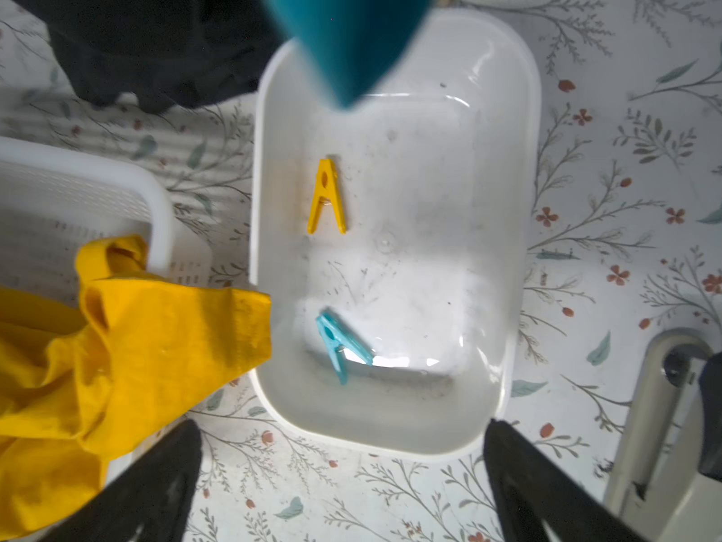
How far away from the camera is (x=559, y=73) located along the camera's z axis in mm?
246

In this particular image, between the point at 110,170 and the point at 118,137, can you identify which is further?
the point at 118,137

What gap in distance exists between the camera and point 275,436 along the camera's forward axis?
269 millimetres

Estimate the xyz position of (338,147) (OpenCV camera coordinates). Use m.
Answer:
(-0.020, -0.099, 0.258)

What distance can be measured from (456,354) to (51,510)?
31.1cm

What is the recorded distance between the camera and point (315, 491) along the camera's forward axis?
0.859ft

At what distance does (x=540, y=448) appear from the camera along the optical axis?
9.37 inches

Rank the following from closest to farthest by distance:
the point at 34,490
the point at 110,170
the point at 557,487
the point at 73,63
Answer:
1. the point at 557,487
2. the point at 110,170
3. the point at 34,490
4. the point at 73,63

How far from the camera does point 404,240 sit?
248 mm

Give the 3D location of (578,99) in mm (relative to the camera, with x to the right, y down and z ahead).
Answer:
(170, -125, 244)

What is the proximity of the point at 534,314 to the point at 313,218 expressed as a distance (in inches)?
7.42

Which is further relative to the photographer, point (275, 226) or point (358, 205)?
point (358, 205)

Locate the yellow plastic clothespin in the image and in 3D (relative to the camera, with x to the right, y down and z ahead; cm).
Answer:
[323,193], at (-3.1, -5.9, 24.6)

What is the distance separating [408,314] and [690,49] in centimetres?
27.9

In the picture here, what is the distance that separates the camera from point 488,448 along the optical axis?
0.10 m

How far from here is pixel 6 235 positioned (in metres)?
0.31

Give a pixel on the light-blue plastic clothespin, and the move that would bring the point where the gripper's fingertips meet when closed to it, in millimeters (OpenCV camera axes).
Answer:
(339, 341), offset (-15, 4, 154)

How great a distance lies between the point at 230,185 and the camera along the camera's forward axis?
284 millimetres

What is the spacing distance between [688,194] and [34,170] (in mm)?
480
